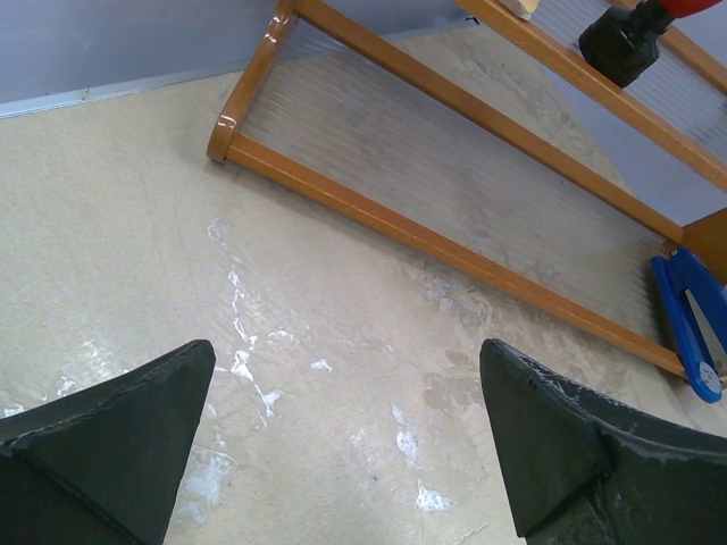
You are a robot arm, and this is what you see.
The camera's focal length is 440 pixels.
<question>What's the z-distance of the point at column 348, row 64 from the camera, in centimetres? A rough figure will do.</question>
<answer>39 centimetres.</answer>
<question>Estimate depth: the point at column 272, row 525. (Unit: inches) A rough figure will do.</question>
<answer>9 inches.</answer>
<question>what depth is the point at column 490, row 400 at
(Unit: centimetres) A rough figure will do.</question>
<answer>14 centimetres.</answer>
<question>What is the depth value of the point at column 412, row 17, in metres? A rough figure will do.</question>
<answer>0.46 metres.</answer>
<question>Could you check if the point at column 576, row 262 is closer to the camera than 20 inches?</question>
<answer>Yes.</answer>
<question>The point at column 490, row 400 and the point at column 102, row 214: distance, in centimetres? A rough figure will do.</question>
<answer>23 centimetres.</answer>
